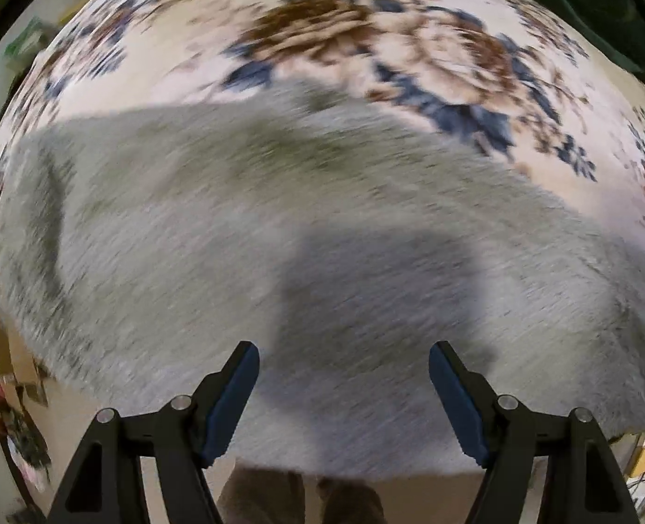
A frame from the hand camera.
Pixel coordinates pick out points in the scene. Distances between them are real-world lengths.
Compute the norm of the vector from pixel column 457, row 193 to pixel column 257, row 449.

0.210 m.

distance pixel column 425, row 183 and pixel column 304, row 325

0.119 m.

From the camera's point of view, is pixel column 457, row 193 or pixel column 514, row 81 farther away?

Pixel column 514, row 81.

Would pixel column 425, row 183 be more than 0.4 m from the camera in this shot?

No.

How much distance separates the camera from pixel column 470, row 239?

0.168 m.

